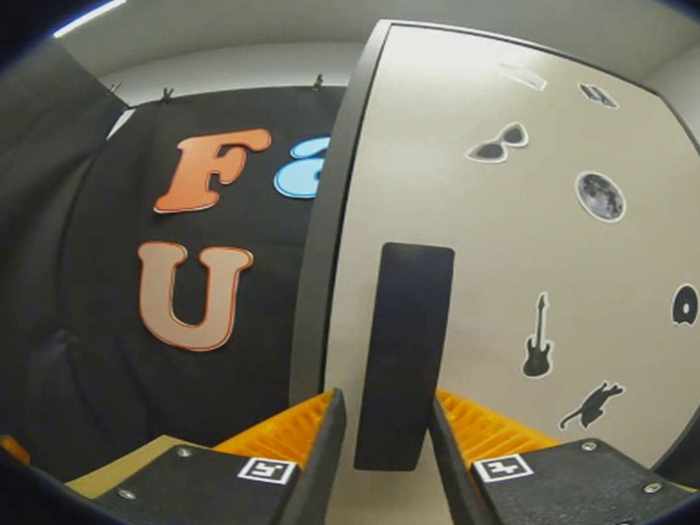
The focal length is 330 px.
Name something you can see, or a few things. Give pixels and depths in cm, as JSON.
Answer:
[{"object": "cabinet door", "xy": [540, 251], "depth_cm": 16.7}]

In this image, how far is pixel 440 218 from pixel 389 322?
0.08 metres

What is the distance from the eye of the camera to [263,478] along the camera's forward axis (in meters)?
0.06

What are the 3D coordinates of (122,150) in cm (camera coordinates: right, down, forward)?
(-75.8, -41.6, 78.6)

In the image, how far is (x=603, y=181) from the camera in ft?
0.57

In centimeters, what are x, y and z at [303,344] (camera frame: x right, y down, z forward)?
(-2.6, 5.1, 17.0)

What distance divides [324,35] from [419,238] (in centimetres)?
254.7

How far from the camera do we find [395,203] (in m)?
0.18

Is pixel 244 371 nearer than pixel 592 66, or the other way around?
pixel 592 66

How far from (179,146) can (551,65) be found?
3.004ft

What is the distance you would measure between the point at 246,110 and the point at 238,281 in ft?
1.92

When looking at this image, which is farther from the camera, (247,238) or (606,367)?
(247,238)

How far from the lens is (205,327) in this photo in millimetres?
649

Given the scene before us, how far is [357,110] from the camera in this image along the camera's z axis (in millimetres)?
207

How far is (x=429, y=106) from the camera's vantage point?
203mm

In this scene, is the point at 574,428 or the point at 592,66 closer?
the point at 574,428

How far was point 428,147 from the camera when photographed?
0.630 ft

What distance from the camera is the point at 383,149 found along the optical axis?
19.4 cm
